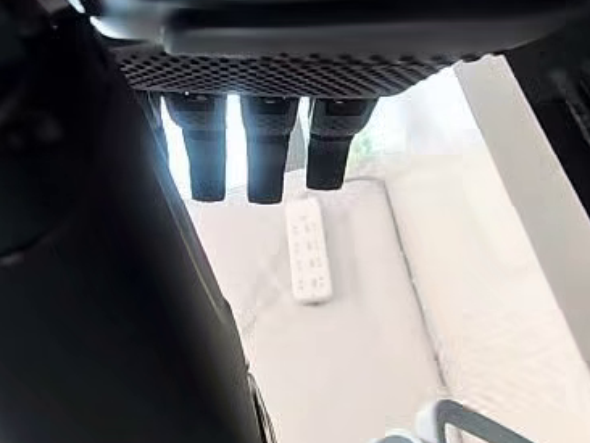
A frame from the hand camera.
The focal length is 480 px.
closest to lens, the spot at (265, 166) or the spot at (307, 211)	The spot at (265, 166)
more distant: the spot at (500, 62) or the spot at (36, 113)	The spot at (500, 62)
Euclidean the spot at (500, 62)–the spot at (265, 166)	10.8 in
the spot at (378, 263) → the spot at (347, 123) length	29.5 in
distant one of the spot at (170, 355), the spot at (347, 123)	The spot at (347, 123)
